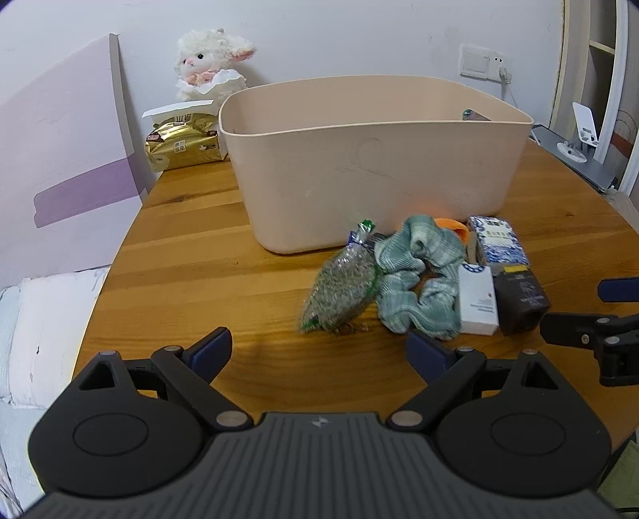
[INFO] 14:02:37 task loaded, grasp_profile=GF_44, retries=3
Question: what is distance of the plush lamb at (209, 64) to the camera
Answer: Roughly 43 centimetres.

Question: Quick one: depth of the white box at (477, 299)?
Answer: Roughly 21 centimetres.

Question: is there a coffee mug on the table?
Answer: No, no mug in view

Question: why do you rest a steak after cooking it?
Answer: Resting lets the juices settle back through the meat so fewer run out when you slice it.

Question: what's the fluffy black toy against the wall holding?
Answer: The fluffy toy is white, not black, and it's sitting in an opened tissue pack.

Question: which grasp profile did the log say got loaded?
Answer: GF_44

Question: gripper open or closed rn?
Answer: Open

Question: Ranking the wooden table at (191, 255) and the green scrunchie at (419, 275) by distance from the camera, which comes out farther?
Answer: The wooden table.

